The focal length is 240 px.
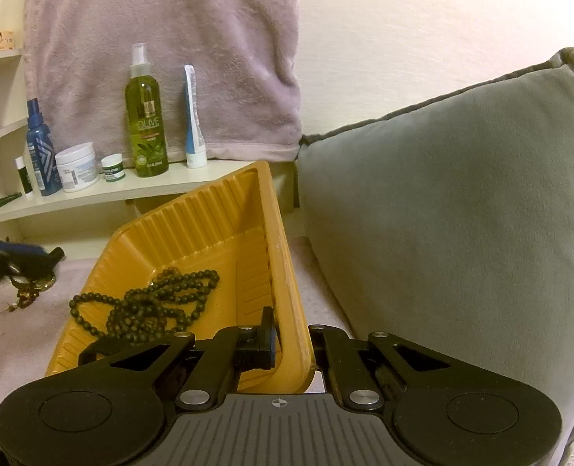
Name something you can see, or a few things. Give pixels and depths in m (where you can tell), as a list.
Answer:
- soft square cushion (453, 217): 0.138 m
- round bead necklace (151, 306)
- fluffy hanging towel (163, 46): 0.230 m
- ridged plastic tray (202, 224): 0.271 m
- tall spray bottle (146, 124): 0.255 m

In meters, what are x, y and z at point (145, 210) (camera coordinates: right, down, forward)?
(-0.183, -0.029, 0.299)

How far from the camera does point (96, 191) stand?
25.7cm

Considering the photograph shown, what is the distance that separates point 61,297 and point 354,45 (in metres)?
0.523

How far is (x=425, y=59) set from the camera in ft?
0.984

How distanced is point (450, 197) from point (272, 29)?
11.02 inches

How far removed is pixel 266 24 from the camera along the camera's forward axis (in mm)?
242

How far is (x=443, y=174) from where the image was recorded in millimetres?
146

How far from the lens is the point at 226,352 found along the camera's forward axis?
7.7 cm

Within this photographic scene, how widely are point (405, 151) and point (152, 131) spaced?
0.897 ft

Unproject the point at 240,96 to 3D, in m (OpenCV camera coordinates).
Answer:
(-0.055, -0.169, 0.285)

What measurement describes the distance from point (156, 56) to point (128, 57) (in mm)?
40

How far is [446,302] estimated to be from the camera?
13.7 centimetres

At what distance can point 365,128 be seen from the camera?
22.6 centimetres

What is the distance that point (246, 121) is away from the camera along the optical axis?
0.303 meters

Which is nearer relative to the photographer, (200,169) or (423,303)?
(423,303)

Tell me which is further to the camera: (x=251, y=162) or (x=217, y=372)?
(x=251, y=162)

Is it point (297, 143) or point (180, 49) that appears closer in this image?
point (180, 49)
